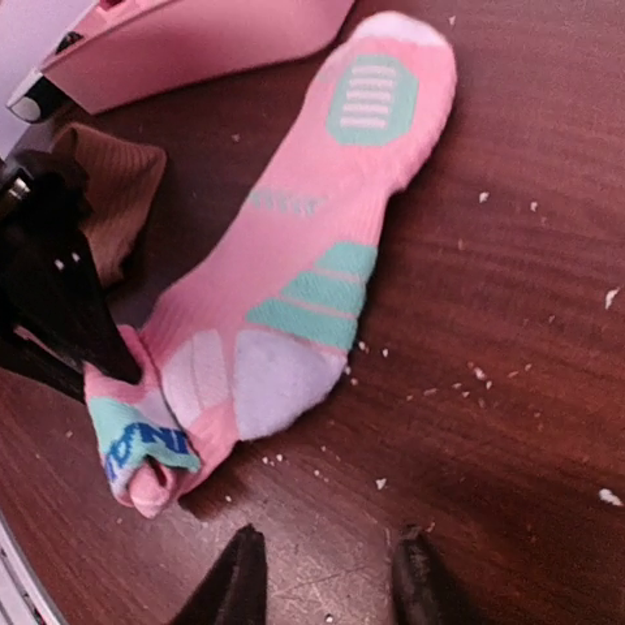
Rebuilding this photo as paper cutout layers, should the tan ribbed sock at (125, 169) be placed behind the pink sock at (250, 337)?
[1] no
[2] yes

[2] yes

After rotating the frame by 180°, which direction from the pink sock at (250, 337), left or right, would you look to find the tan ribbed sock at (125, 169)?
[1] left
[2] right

[2] right

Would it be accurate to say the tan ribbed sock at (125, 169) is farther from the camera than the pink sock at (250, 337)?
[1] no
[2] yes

[2] yes

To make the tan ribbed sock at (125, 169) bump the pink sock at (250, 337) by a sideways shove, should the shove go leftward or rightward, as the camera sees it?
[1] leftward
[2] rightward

[2] rightward

